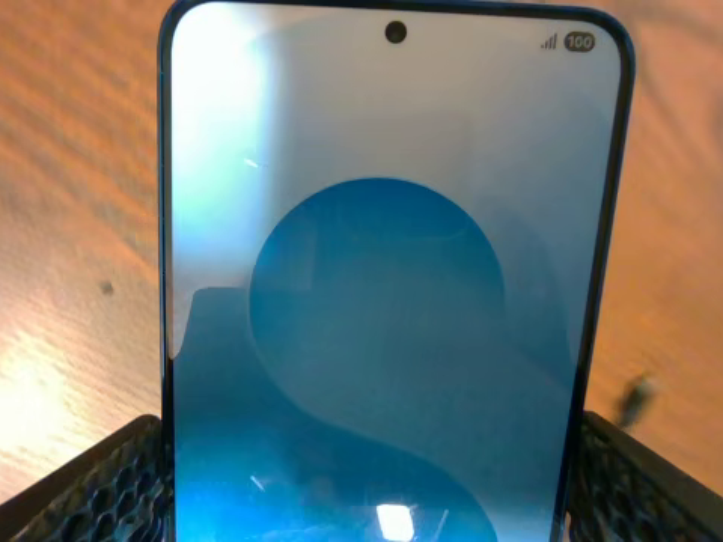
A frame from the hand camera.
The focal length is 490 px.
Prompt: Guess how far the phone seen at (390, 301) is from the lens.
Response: 8.1 centimetres

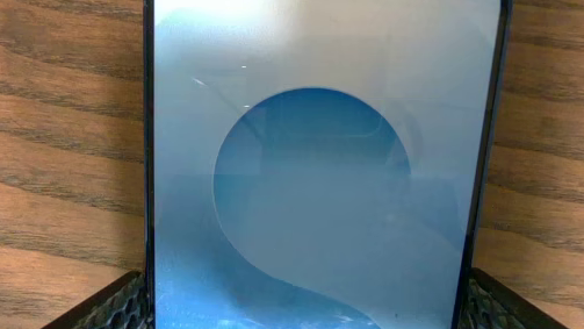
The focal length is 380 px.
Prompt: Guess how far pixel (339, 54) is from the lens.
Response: 7.5 centimetres

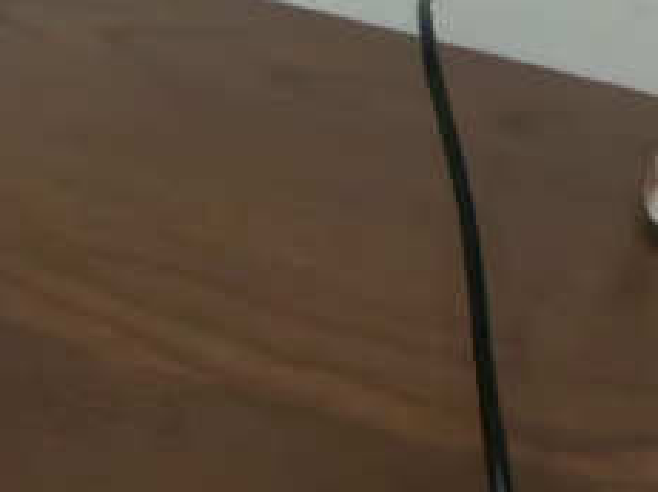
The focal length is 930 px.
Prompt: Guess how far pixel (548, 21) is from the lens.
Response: 59.0 centimetres

